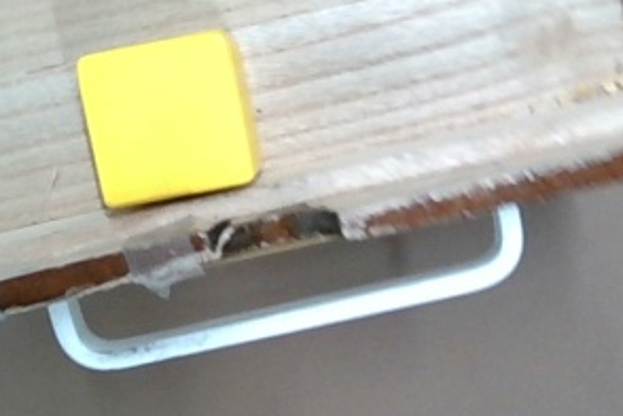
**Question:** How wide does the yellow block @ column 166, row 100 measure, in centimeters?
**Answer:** 5.1 centimeters.

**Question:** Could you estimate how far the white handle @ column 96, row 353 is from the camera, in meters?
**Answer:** 0.286 meters.

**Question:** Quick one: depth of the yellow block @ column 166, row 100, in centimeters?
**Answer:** 26.0 centimeters.

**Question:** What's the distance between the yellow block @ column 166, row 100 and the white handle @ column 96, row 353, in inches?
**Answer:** 3.7 inches.

